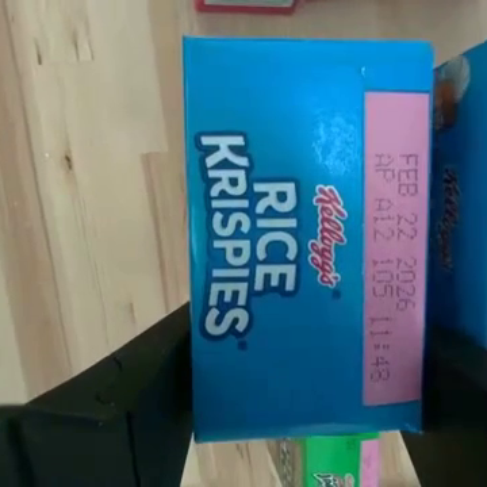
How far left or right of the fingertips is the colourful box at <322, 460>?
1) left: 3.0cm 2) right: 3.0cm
2

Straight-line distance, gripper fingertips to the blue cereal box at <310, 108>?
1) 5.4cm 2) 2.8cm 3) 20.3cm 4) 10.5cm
1

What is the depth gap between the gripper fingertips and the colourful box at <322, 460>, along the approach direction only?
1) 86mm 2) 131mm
1

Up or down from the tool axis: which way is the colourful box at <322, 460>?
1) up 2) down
2

